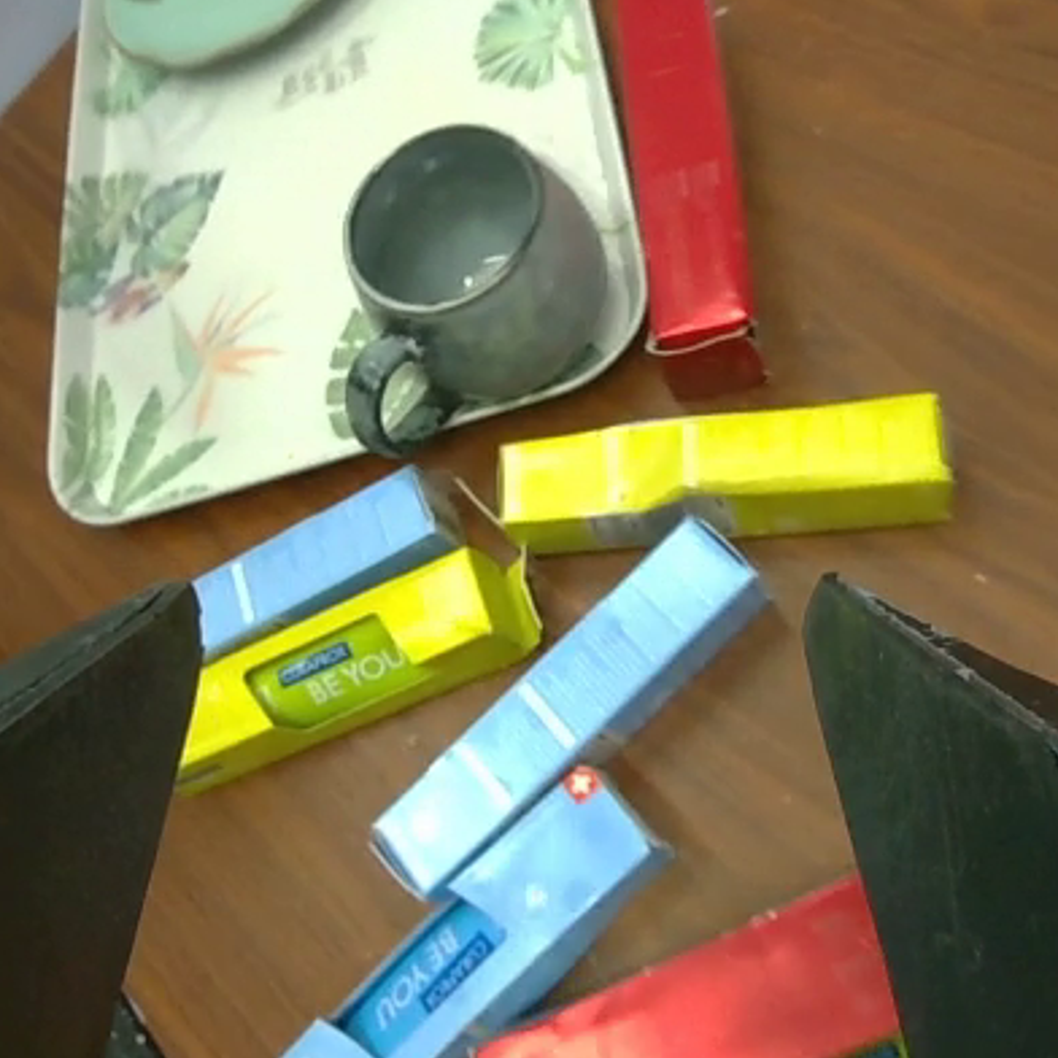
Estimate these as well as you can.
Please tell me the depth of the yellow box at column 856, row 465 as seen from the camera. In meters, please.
Looks like 0.352 meters.
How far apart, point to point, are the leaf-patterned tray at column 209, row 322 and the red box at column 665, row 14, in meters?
That's roughly 0.262 meters.
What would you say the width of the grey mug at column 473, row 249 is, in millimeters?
It's about 96 millimeters across.
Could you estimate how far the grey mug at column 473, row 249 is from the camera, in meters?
0.445 meters or so.
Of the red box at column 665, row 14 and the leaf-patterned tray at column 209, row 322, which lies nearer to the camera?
The red box is the nearer one.
